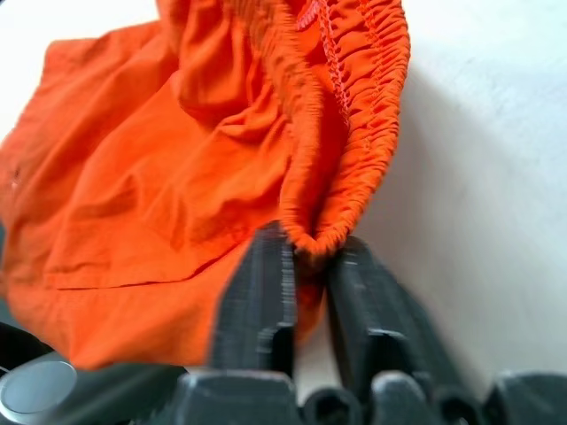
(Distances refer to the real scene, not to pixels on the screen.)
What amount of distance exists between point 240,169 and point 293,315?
4.17 inches

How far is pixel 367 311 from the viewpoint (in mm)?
63

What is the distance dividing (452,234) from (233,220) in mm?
93

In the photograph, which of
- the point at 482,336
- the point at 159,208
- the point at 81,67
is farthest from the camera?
the point at 81,67

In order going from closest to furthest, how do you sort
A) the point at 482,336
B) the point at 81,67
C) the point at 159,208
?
1. the point at 482,336
2. the point at 159,208
3. the point at 81,67

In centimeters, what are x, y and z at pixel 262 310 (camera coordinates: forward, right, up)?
(6.1, -0.3, -1.8)

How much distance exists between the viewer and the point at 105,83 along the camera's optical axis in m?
0.238

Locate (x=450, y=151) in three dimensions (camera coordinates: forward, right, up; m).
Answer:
(0.166, 0.082, 0.028)

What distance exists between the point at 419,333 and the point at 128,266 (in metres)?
0.152

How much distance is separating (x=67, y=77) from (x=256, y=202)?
227 mm

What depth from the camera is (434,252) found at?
0.482 feet

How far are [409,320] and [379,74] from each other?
69 millimetres

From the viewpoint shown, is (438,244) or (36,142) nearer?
(438,244)

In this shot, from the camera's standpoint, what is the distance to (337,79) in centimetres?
10.9

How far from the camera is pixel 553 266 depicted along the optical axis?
131 millimetres

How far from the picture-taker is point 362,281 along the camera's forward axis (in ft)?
0.224

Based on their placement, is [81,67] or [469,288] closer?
[469,288]

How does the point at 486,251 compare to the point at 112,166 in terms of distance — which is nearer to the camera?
the point at 486,251

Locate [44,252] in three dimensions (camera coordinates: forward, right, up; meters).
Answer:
(0.206, -0.139, -0.026)

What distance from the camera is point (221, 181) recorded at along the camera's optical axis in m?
0.160

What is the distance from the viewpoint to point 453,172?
161mm

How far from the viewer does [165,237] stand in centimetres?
17.4

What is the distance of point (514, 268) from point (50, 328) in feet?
0.707
